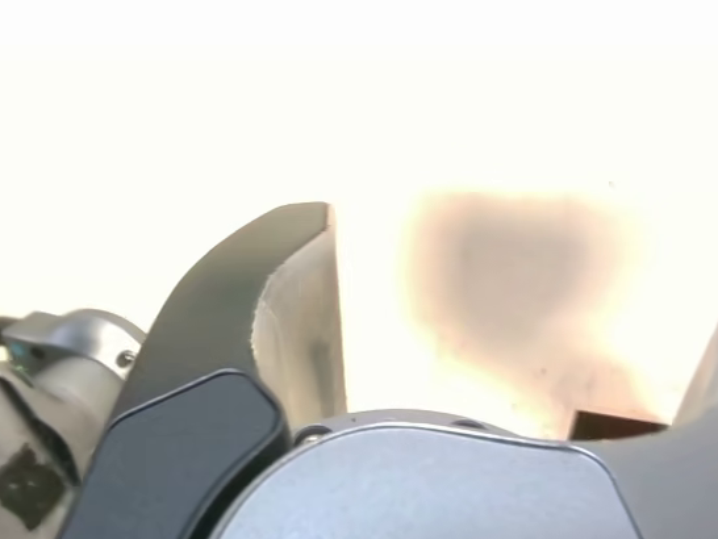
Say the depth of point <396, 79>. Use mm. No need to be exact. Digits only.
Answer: 242
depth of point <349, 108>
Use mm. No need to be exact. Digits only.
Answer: 252
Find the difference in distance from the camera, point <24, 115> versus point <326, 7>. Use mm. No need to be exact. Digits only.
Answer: 53
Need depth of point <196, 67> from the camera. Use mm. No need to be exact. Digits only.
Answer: 257
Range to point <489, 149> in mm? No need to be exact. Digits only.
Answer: 248
